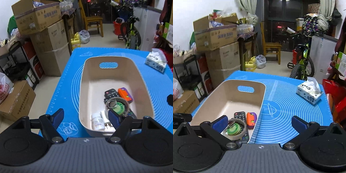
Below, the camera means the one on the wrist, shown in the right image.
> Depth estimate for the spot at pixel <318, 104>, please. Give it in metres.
0.476 metres
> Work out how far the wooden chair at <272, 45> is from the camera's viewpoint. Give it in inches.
79.0 inches
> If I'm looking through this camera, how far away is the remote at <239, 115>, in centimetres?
40.3 centimetres
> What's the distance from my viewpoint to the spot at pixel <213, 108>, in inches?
15.0 inches
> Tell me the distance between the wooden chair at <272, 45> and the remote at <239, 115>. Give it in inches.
76.0 inches
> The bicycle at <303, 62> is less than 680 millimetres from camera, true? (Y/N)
N
